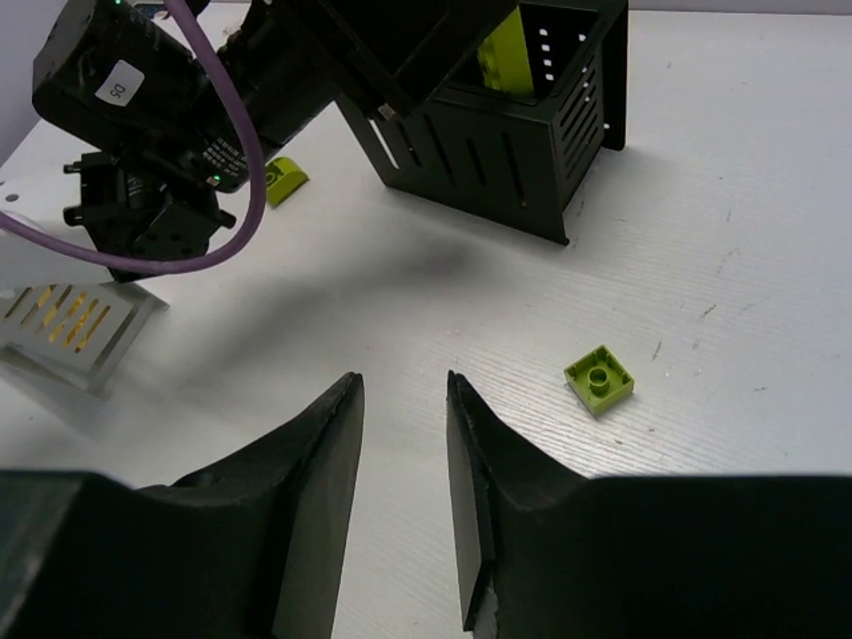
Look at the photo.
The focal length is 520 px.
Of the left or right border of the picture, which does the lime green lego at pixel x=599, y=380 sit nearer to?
right
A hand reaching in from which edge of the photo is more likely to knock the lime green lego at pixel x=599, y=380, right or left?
right
